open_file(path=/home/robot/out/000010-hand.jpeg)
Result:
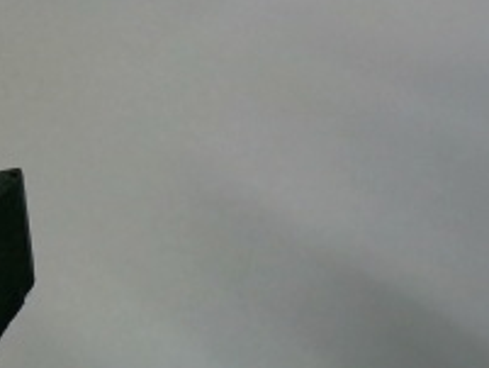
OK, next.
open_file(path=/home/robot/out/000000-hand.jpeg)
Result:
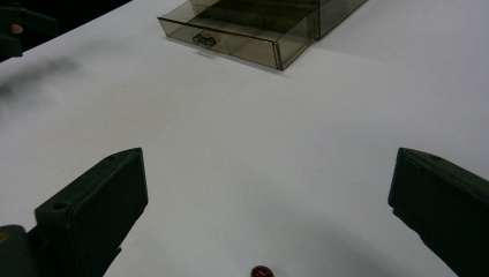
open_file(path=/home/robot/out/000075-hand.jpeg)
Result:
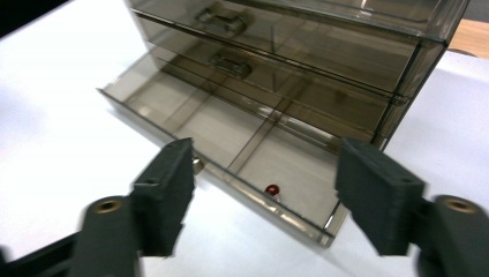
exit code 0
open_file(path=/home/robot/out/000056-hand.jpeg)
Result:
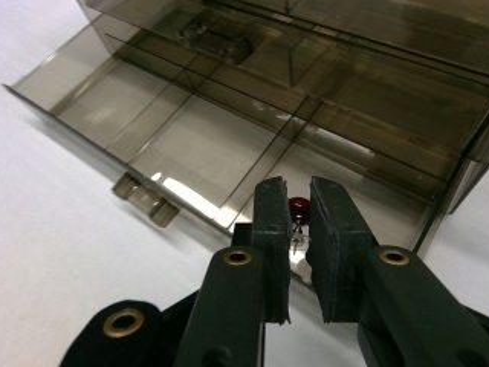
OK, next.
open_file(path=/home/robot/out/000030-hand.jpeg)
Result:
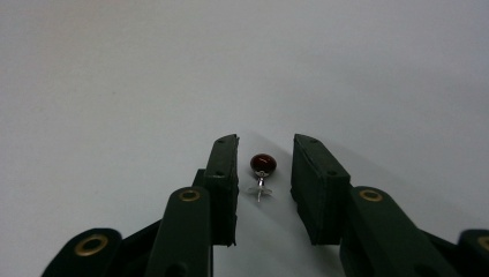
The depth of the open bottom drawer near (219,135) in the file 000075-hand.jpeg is twenty-two centimetres.
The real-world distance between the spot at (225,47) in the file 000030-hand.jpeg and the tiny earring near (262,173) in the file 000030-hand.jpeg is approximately nine centimetres.
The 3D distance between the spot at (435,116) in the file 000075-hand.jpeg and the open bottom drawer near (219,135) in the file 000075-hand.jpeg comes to eighteen centimetres.
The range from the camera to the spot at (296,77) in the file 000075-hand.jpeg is sixteen centimetres.
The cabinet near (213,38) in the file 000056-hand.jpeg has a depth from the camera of fourteen centimetres.
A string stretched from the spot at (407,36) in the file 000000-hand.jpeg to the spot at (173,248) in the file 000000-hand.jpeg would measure twenty-eight centimetres.
